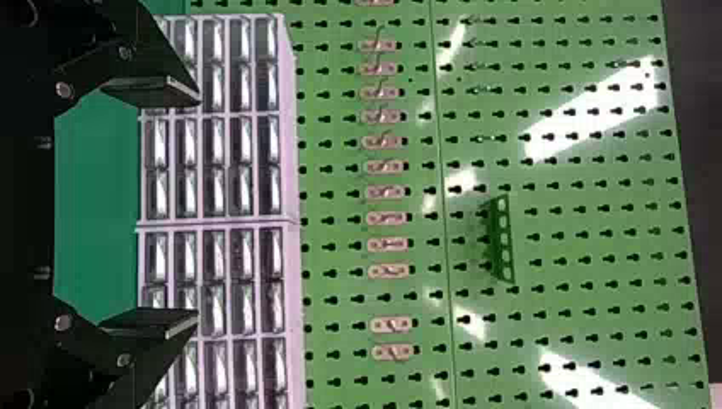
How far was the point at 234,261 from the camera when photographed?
21.26 inches

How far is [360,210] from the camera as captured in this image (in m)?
0.71

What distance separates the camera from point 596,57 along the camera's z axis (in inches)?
29.70

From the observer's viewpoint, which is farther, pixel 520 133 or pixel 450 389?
pixel 520 133

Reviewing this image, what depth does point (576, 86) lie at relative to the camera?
0.75 m

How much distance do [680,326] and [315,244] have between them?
28.36 inches

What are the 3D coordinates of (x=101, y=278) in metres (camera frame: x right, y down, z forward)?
(-0.330, 0.089, 0.459)

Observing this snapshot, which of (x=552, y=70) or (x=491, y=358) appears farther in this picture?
(x=552, y=70)

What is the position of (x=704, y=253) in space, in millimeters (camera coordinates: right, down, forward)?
(1538, 204, 1638)

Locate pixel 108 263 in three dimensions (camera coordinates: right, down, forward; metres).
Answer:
(-0.332, 0.072, 0.475)

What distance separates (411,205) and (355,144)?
0.535ft

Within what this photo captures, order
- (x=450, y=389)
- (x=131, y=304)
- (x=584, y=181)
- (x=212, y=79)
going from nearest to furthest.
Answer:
1. (x=131, y=304)
2. (x=212, y=79)
3. (x=450, y=389)
4. (x=584, y=181)

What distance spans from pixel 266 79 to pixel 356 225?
0.30 metres

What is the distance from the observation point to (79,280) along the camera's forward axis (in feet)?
1.39

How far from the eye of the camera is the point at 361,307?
2.255 feet

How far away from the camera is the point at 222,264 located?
53.4cm

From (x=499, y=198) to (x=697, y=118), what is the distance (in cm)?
171.7

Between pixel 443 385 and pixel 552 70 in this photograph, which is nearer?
pixel 443 385

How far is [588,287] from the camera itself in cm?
71.6

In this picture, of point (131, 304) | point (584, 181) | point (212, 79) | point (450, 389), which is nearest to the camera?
point (131, 304)

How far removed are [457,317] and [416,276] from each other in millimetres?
108

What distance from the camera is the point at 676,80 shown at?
5.659ft

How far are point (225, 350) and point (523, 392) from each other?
541 mm
